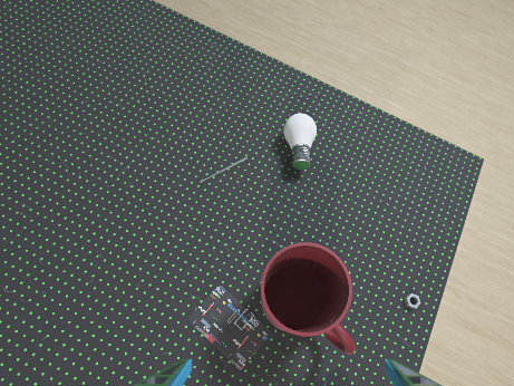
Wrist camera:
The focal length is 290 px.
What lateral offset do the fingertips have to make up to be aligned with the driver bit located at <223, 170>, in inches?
left: 3.6 inches
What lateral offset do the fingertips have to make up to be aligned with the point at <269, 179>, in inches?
left: 1.1 inches
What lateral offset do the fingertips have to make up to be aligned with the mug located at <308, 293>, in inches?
right: 0.9 inches
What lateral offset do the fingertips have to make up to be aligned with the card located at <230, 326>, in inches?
left: 2.8 inches
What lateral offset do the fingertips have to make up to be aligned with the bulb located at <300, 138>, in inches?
right: 0.6 inches
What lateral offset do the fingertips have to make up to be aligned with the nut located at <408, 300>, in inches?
right: 5.9 inches
